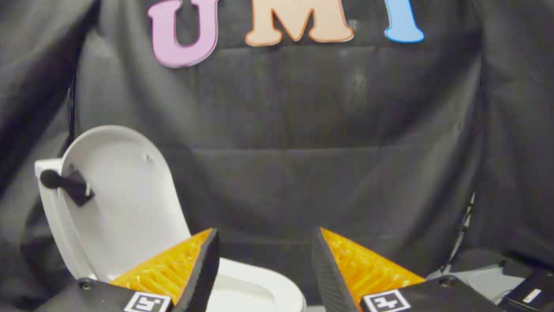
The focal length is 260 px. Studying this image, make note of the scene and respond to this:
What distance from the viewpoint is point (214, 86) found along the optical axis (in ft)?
2.528

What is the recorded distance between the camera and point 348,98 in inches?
29.55

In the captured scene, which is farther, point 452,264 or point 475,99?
point 452,264

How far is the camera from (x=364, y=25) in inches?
26.92

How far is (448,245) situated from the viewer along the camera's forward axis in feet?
2.614

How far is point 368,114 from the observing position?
76.0 centimetres

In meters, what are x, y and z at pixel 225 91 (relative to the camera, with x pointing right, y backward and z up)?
(-0.161, -0.772, 0.227)

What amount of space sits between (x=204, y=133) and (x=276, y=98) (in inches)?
10.29

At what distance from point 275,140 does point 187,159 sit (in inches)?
11.71

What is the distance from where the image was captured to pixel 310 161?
80.7cm

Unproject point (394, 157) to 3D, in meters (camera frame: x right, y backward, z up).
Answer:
(0.383, -0.790, -0.014)

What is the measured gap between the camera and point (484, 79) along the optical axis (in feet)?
2.233

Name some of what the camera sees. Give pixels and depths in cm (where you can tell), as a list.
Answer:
- toilet lid (119, 197): 54.1 cm
- white toilet (250, 308)

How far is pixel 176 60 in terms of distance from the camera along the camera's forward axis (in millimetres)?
755

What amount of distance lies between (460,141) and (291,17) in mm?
737

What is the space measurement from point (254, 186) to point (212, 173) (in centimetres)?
14.4

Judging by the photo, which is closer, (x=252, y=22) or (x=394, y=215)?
(x=252, y=22)
